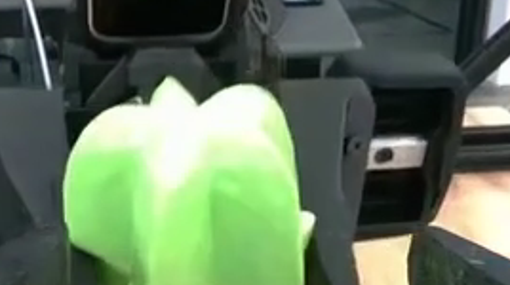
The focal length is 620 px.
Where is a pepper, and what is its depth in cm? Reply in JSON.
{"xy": [185, 234], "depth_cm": 10.7}
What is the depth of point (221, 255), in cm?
11.2
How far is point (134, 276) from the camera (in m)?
0.12
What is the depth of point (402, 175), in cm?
21.2
